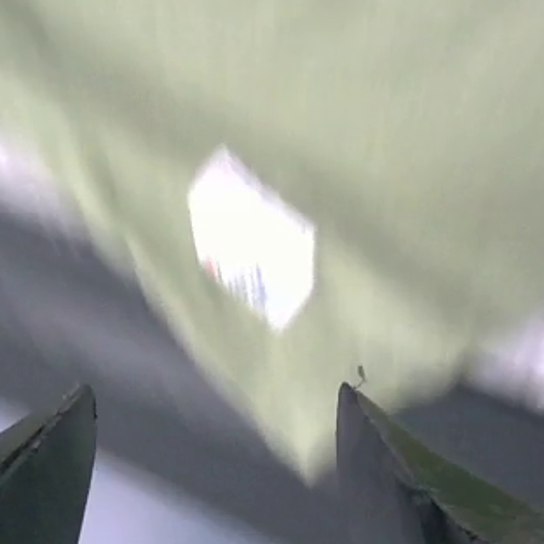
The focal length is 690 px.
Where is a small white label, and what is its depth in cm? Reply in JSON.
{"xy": [255, 244], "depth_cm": 24.7}
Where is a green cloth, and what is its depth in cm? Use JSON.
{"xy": [473, 88], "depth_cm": 19.1}
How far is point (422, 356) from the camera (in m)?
0.232
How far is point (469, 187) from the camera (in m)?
0.202
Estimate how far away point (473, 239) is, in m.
0.209
